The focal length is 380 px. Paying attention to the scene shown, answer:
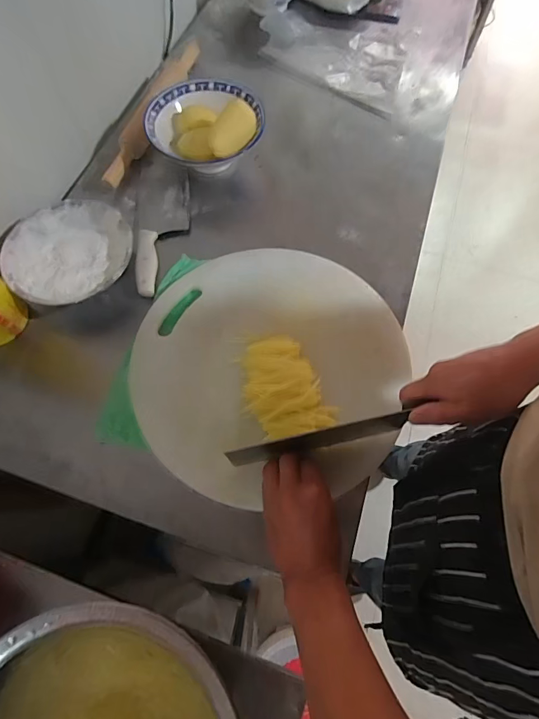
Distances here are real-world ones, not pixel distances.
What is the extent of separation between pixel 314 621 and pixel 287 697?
0.730 ft

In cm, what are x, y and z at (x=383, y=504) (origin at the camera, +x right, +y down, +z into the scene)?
(35.4, 45.1, 119.2)

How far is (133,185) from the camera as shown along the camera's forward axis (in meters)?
0.673

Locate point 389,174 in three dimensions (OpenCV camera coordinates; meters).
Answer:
(0.218, -0.335, 0.695)

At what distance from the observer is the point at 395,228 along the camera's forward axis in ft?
2.115

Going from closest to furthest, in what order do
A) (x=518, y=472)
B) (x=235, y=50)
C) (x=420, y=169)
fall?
1. (x=518, y=472)
2. (x=420, y=169)
3. (x=235, y=50)

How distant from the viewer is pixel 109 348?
0.716 metres

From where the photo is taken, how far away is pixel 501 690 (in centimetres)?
33.9

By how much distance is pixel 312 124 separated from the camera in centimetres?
72.8

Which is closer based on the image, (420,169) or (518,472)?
(518,472)

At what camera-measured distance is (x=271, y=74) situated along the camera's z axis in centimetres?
77.6

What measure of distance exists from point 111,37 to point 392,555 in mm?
1214

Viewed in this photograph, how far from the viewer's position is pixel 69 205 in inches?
22.95

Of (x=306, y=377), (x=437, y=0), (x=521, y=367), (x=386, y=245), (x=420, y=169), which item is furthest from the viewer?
(x=437, y=0)

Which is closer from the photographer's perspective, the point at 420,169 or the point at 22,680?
the point at 22,680

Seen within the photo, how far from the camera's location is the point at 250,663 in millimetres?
481

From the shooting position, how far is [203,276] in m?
0.578

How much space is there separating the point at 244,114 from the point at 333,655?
69.6 centimetres

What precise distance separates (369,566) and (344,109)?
3.774ft

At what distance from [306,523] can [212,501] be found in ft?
0.462

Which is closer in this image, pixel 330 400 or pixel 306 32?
pixel 330 400

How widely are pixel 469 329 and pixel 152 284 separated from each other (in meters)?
1.595

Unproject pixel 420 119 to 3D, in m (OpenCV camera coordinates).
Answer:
(0.293, -0.465, 0.743)
